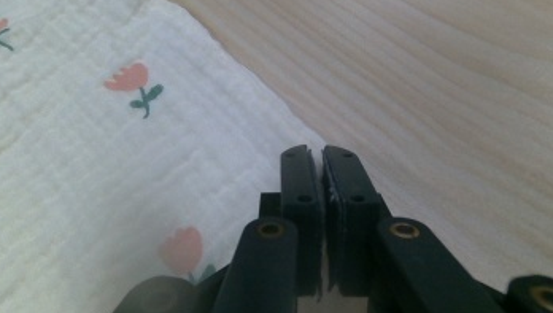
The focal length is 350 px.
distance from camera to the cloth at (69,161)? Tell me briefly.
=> 13.1 cm, roughly.
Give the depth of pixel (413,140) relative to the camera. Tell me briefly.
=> The camera is 11.5 cm from pixel (413,140).
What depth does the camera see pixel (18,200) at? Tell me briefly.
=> It's roughly 12.7 cm from the lens.
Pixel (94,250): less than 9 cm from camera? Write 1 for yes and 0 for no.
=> 0
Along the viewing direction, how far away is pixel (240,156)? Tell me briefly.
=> I'd say 12.2 cm.
